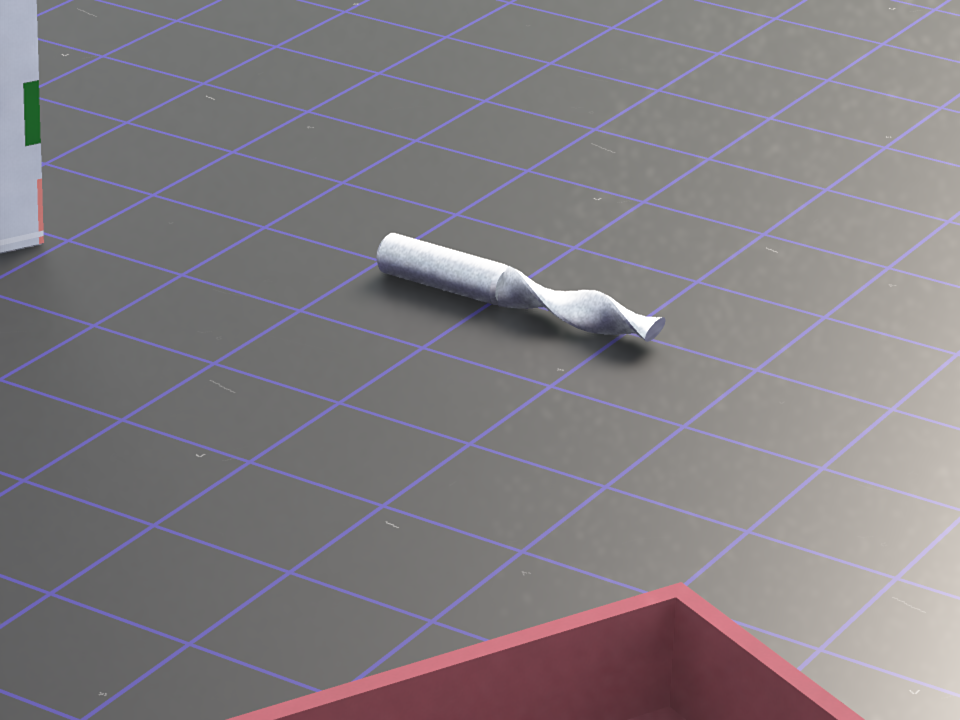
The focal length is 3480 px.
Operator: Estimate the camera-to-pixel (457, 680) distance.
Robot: ~766 mm
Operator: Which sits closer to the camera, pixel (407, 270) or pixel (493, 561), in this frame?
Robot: Pixel (493, 561)
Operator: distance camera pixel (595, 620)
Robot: ~782 mm
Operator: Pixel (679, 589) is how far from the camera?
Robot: ~796 mm
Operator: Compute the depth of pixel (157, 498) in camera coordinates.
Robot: ~895 mm
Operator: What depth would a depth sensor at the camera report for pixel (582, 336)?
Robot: ~988 mm
